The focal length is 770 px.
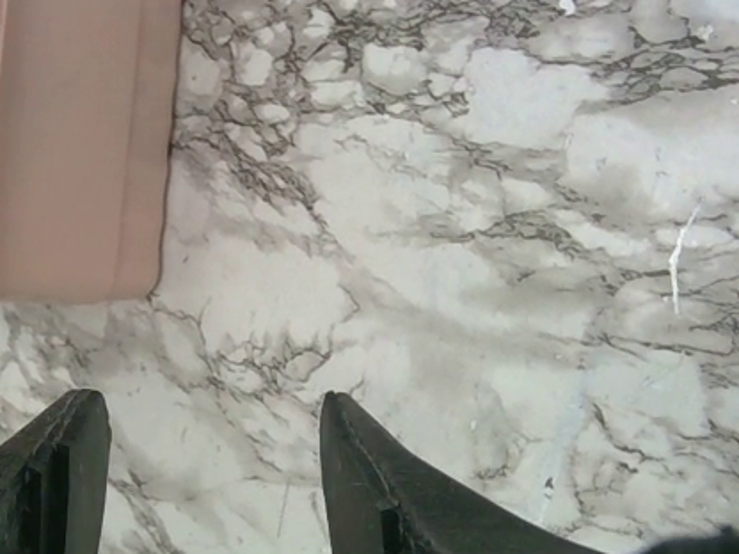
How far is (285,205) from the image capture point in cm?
41.3

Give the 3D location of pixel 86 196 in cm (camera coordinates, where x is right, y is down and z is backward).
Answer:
(-15.5, -4.5, -40.6)

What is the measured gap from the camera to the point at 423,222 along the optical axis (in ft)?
1.199

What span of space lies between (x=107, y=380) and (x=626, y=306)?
0.320 metres

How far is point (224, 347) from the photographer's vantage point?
427 mm

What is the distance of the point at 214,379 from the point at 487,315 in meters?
0.166

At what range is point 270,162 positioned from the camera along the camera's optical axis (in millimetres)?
421

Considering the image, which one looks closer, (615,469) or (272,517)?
(615,469)

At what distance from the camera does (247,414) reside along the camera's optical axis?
1.353ft

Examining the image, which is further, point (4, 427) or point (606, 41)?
point (4, 427)

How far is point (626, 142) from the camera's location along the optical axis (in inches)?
12.61

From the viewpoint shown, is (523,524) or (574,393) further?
(574,393)

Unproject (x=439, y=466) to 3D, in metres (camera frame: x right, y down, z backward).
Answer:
(0.030, 0.084, -0.348)

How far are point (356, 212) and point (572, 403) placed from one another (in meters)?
0.137

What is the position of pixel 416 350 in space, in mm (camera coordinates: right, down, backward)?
(20, 34, -361)

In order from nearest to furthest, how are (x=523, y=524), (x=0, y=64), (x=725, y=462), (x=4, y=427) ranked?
(x=523, y=524) → (x=725, y=462) → (x=0, y=64) → (x=4, y=427)

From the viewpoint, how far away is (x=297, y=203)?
0.408 m

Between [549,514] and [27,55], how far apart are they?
1.043 feet

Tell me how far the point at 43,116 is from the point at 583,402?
0.940ft

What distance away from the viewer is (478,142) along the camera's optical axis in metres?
0.355

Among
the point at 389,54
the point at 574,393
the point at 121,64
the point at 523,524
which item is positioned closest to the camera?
the point at 523,524

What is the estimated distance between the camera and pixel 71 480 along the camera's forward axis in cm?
10.9

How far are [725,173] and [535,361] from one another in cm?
9.7
